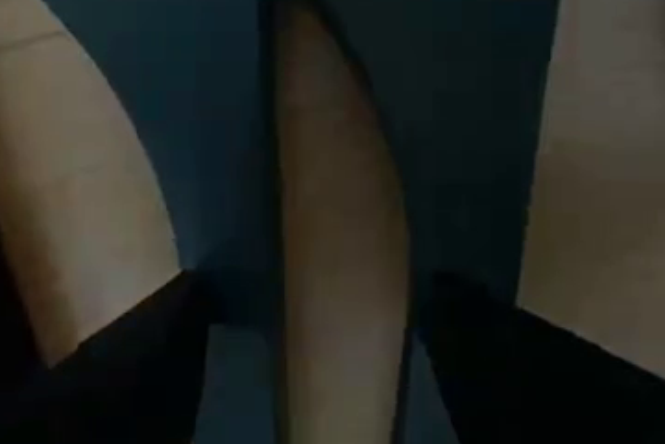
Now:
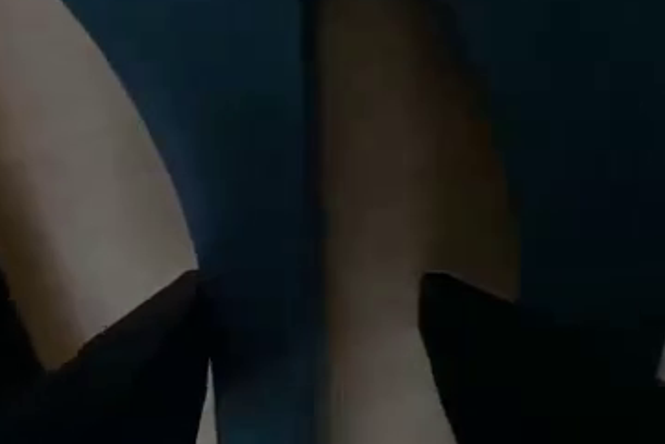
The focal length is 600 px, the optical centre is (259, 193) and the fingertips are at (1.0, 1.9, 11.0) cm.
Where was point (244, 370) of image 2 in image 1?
[221, 355]
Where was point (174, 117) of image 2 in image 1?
[167, 149]
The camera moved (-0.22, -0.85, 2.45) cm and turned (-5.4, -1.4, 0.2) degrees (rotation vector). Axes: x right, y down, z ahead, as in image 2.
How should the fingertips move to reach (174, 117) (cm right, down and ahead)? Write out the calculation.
In image 1: (167, 149)
Lens distortion: small
Corrected for the turn = (167, 149) rotated by (5.4, 1.4, -0.2) degrees = (181, 92)
Disparity in y = 92 - 117 = -25 px
Pixels from centre = 92 - 193 = -101 px
Depth = (focal length × move down - pixels from centre × move ahead) / disparity = (600 × (-0.85) - (-101) × 2.45) / (-25) = (-510 - (-247.45)) / (-25) = -262.55 / (-25) = 10.5 cm
Right of the camera = (x - centre x) × depth / focal length = (174 - 259) × 10.5 / 600 = -1.5 cm
Down from the camera = (y - centre y) × depth / focal length = (117 - 193) × 10.5 / 600 = -1.3 cm
From the fingertips = (right, down, depth) - fingertips = (-1.5, -1.3, 10.5) - (1.0, 1.9, 11.0) = (-2.5, -3.2, -0.5) cm
Is that point where the fingertips would close? no
